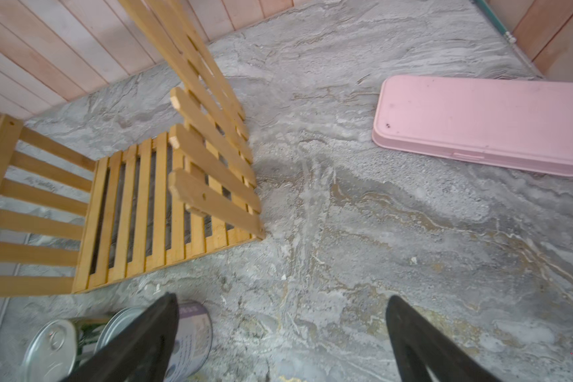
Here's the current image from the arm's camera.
Where does the pink case seen at column 538, row 126 sit relative to the end effector, in its frame, along all three axes? Report lengths in centimeters. Round it.
=> About 26 cm to the right, 3 cm up and 16 cm forward.
